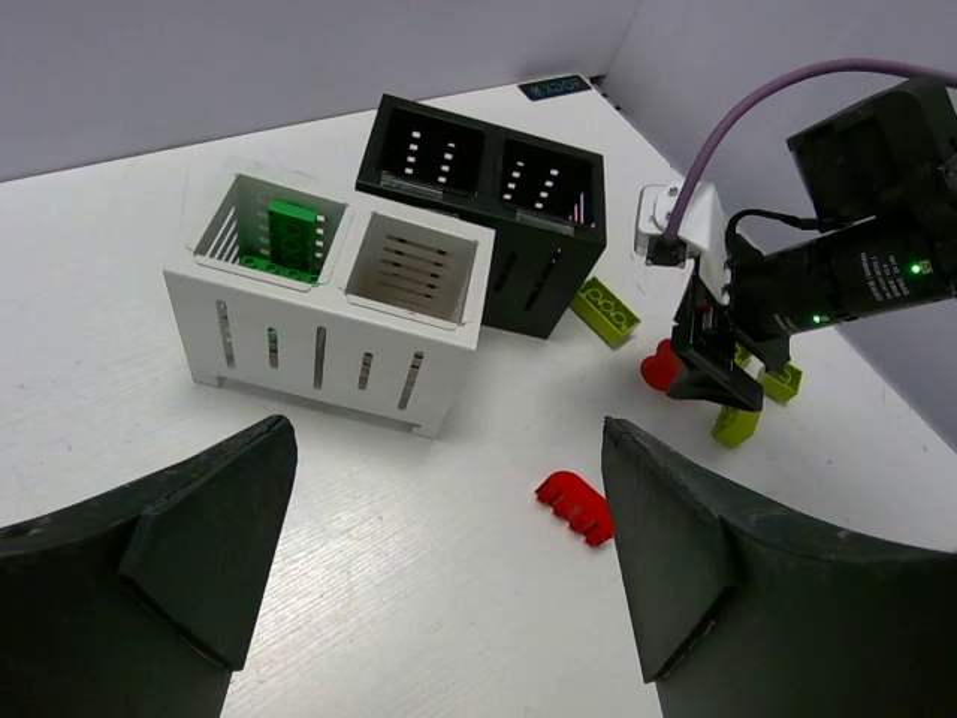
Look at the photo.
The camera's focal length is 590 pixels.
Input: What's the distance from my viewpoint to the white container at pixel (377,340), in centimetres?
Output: It's 36.4 cm away.
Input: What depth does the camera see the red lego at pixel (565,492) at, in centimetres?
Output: Its depth is about 43.2 cm.
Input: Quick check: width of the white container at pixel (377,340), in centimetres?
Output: roughly 18.5 cm
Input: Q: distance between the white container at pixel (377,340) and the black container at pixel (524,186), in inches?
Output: roughly 9.1 in
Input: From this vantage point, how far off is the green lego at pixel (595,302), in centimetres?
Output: About 55.7 cm from the camera.
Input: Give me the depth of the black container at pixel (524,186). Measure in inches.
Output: Approximately 20.2 in.
